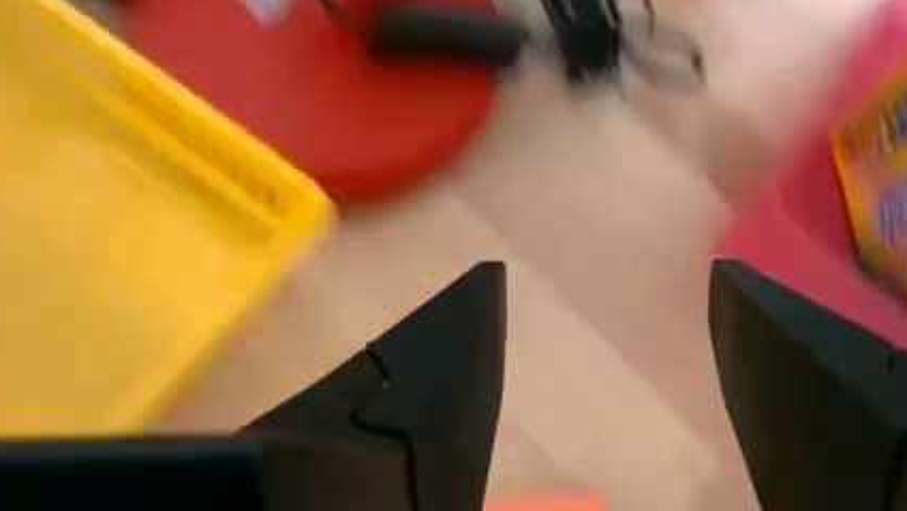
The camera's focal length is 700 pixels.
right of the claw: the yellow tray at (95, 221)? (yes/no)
no

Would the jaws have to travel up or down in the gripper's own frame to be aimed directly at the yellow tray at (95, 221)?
down

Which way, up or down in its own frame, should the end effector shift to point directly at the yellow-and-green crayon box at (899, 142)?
down

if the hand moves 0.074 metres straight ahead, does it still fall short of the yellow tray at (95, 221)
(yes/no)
yes

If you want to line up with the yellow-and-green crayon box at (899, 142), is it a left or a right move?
right

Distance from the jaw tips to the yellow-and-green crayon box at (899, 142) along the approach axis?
17.6 centimetres

